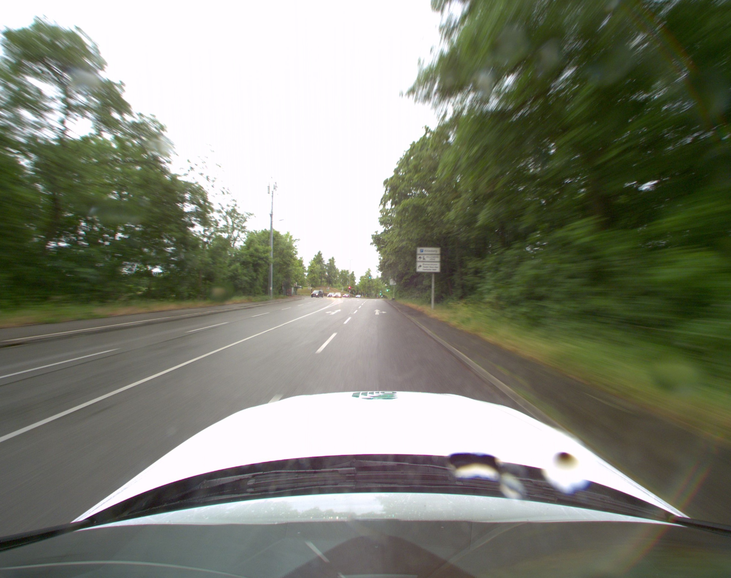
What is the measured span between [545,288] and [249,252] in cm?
3399

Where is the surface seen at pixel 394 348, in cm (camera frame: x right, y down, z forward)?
(63, 156, 706)

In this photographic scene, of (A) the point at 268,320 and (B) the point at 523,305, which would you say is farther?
(A) the point at 268,320

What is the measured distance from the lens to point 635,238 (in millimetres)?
5105

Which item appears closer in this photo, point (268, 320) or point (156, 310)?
point (268, 320)

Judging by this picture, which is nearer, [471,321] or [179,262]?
[471,321]

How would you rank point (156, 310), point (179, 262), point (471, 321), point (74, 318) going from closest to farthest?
point (471, 321) → point (74, 318) → point (156, 310) → point (179, 262)

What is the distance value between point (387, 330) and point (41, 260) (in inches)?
691

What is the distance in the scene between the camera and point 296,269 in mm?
60656

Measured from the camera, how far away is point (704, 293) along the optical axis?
3458 millimetres

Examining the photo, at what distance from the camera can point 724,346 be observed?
315cm

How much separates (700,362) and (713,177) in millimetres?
3435

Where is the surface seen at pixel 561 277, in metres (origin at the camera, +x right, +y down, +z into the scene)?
(4.35, -0.22, 6.24)

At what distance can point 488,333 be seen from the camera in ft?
26.2

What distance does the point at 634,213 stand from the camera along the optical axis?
688 cm

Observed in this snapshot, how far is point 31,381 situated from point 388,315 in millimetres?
13653

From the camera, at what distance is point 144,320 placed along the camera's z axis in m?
13.4

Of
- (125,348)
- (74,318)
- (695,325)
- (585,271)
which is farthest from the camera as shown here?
(74,318)

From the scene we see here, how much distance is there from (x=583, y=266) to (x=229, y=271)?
34153 mm

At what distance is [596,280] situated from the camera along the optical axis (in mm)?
5698

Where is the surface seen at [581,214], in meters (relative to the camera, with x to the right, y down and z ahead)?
(4.54, -1.53, 5.87)

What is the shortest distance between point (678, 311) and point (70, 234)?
28760 millimetres

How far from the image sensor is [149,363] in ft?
19.0
